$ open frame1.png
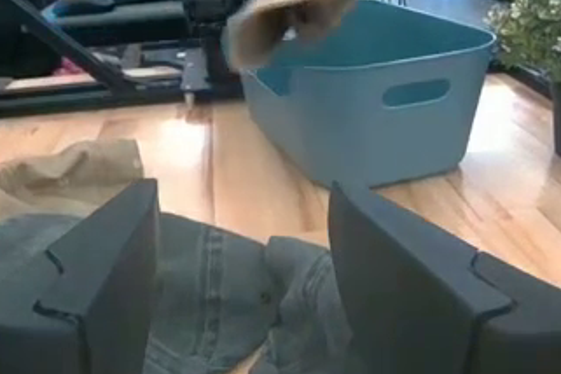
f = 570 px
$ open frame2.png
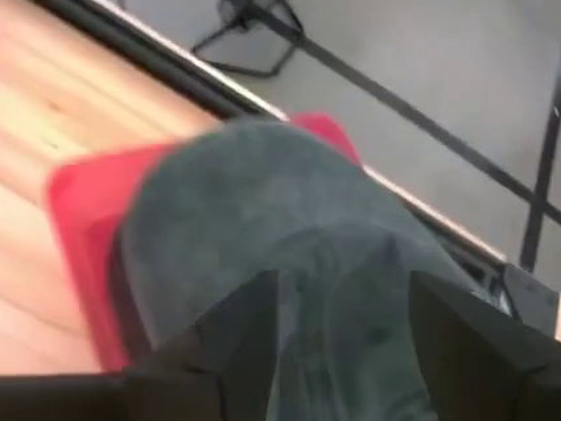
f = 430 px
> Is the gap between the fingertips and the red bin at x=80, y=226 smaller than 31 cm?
Yes.
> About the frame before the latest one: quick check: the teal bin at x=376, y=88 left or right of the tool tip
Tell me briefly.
Hmm, right.
